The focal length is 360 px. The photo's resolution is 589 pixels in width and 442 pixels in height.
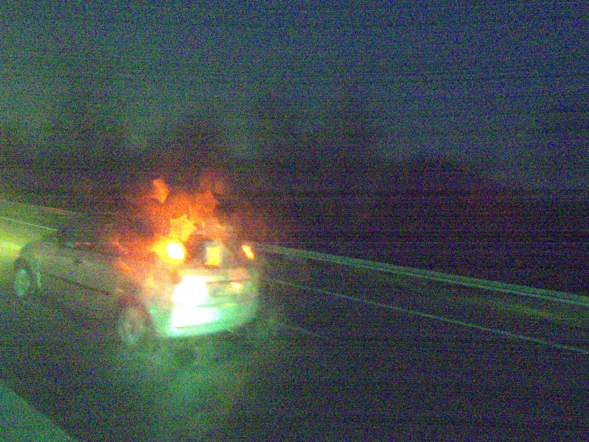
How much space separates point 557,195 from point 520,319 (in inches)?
432

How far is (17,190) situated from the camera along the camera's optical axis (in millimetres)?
40717

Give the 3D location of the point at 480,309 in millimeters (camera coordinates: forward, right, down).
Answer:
(10522, 5480, 2499)

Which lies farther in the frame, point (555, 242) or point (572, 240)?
point (555, 242)

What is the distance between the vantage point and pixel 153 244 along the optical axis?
12.8 ft

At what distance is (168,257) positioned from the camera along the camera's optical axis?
3987 millimetres

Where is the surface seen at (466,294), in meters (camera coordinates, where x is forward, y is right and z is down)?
(12.40, 5.97, 2.45)

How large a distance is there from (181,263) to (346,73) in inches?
116

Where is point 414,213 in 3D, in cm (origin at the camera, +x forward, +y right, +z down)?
(1819, 607, -38)

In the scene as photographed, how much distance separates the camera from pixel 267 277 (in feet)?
10.7

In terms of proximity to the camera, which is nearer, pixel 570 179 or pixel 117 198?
pixel 570 179

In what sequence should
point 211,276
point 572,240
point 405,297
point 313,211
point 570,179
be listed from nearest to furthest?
1. point 211,276
2. point 405,297
3. point 572,240
4. point 570,179
5. point 313,211

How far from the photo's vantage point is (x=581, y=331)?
890 centimetres

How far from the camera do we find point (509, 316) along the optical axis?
941 cm

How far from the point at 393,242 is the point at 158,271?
17.5 meters

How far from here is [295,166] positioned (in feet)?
67.1

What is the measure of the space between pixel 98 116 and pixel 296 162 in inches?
829

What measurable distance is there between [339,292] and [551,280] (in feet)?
36.1

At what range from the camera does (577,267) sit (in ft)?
43.5

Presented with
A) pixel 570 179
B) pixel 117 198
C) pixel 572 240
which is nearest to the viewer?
pixel 572 240

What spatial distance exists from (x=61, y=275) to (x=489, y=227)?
20.9 m

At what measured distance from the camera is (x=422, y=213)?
18.2 metres

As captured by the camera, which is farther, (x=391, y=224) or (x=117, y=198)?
(x=117, y=198)
